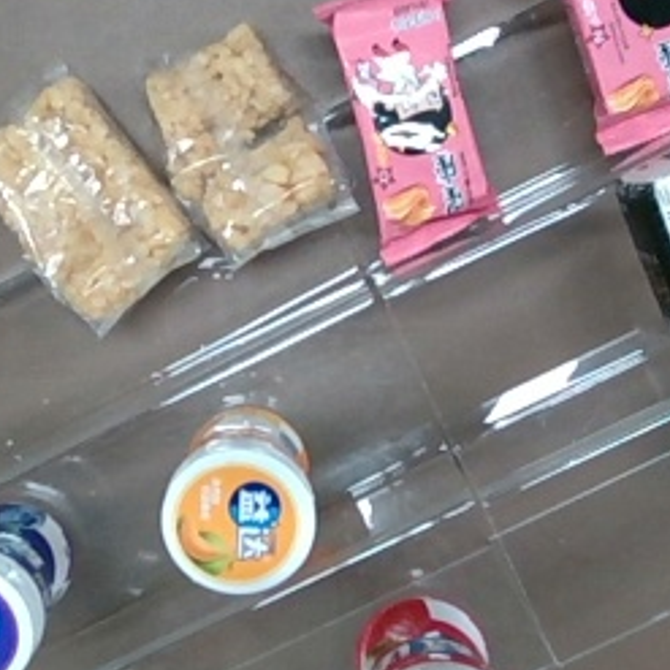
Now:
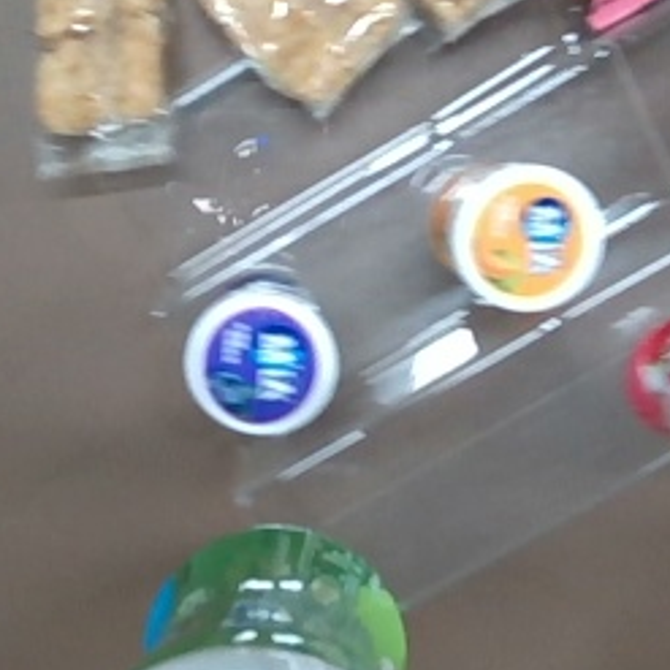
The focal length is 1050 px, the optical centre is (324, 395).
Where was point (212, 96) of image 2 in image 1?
[2, 298]
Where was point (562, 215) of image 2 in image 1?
[274, 501]
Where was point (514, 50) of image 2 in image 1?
[321, 267]
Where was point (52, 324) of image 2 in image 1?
out of view
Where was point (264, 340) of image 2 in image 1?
out of view
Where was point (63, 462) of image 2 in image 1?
out of view
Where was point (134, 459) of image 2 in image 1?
out of view
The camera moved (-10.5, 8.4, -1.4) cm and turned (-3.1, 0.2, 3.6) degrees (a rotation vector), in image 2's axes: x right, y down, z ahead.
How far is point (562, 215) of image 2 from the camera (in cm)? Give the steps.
Same point in image 1: (274, 501)
Lens distortion: small
Without the rotation = (274, 501) rotated by (3.1, -0.2, -3.6) degrees = (275, 447)
Parallax in x = 275 - 562 = -287 px
Pixels from centre = 275 - 324 = -49 px
Depth = (focal length × move right - pixels from centre × move ahead) / parallax = (1050 × (-10.5) - (-49) × (-1.4)) / (-287) = (-11025 - 68.6) / (-287) = -11093.6 / (-287) = 38.7 cm
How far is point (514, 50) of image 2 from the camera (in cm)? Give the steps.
Same point in image 1: (321, 267)
Lens distortion: small
Without the rotation = (321, 267) rotated by (3.1, -0.2, -3.6) degrees = (307, 210)
Parallax in x = 307 - 514 = -207 px
Pixels from centre = 307 - 324 = -17 px
Depth = (focal length × move right - pixels from centre × move ahead) / parallax = (1050 × (-10.5) - (-17) × (-1.4)) / (-207) = (-11025 - 23.8) / (-207) = -11048.8 / (-207) = 53.4 cm
